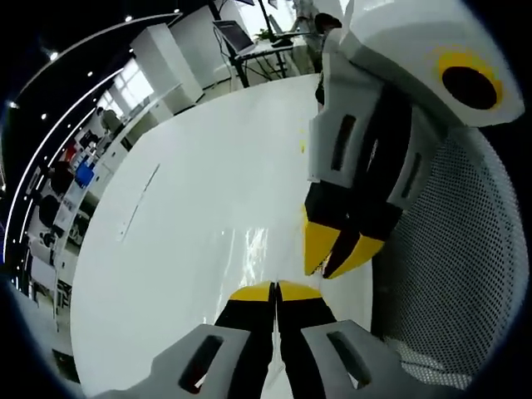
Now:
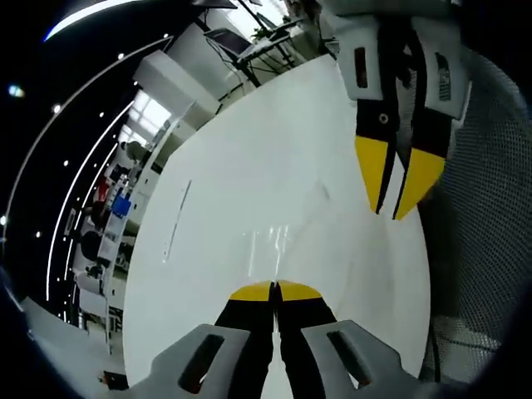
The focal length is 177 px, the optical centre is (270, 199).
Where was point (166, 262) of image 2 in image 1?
[122, 243]
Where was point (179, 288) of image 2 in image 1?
[133, 272]
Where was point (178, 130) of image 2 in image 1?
[156, 109]
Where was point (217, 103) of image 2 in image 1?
[200, 92]
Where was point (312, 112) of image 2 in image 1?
[293, 126]
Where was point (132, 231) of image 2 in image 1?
[91, 204]
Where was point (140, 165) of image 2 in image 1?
[110, 137]
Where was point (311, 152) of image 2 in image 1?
[284, 164]
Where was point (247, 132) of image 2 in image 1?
[225, 130]
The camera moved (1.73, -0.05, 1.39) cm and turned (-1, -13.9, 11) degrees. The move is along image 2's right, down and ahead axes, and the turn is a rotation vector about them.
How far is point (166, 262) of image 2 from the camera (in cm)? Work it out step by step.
Same point in image 1: (122, 243)
Lens distortion: too large to triangulate
Estimated depth ≈ 43.4 cm
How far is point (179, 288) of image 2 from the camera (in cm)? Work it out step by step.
Same point in image 1: (133, 272)
Lens distortion: too large to triangulate
Estimated depth ≈ 34.0 cm
